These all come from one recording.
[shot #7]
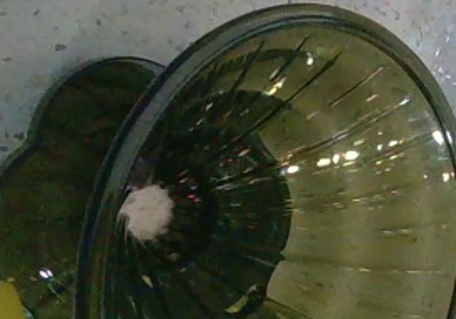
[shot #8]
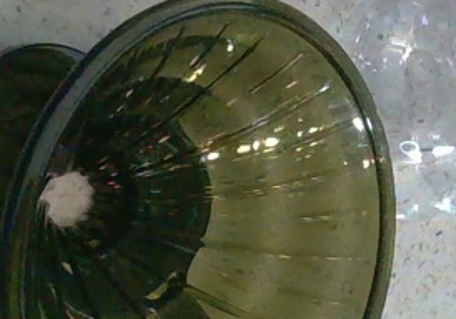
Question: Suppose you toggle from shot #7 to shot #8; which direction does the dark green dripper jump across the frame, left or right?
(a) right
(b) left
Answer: b

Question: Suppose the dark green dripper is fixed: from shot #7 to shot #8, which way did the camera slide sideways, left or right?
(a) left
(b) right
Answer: b

